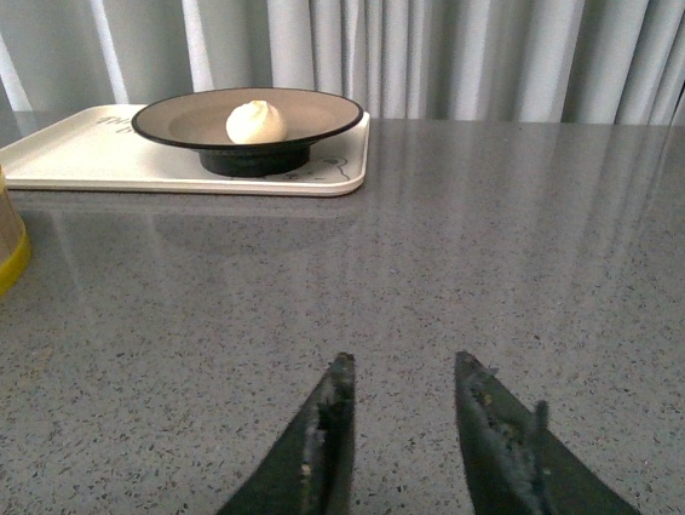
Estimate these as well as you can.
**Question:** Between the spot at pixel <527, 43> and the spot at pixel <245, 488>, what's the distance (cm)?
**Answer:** 71.1

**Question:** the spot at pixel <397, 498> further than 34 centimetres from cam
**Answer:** Nope.

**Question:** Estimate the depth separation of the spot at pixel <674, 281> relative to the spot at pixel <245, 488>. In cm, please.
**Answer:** 25.0

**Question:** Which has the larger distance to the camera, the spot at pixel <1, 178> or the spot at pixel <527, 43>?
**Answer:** spot at pixel <527, 43>

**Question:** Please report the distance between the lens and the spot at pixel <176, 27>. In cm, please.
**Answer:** 66.2

